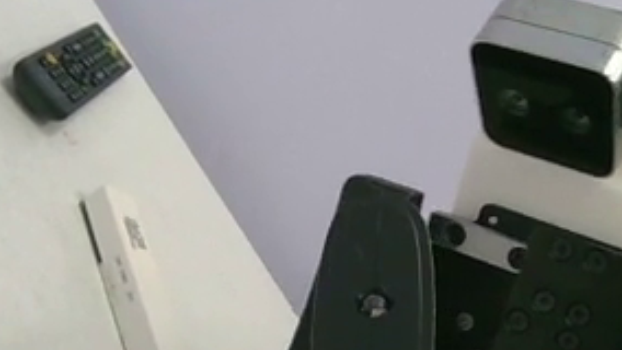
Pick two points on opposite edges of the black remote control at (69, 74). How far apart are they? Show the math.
Physical size ≈ 4.7 cm
Edges: (50, 45), (88, 101)
Size in the image = sqrt((88 - 50)^2 + (101 - 45)^2) = 68 px
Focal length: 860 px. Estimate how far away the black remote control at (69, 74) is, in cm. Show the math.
Depth = focal length * physical size / size in the image = 860 * 4.7 / 68 = 59.4 cm
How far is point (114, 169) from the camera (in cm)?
65.0
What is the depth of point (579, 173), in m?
0.24
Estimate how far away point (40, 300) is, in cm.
49.4
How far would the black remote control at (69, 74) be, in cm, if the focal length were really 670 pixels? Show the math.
Depth = focal length * physical size / size in the image = 670 * 4.7 / 68 = 46.3 cm
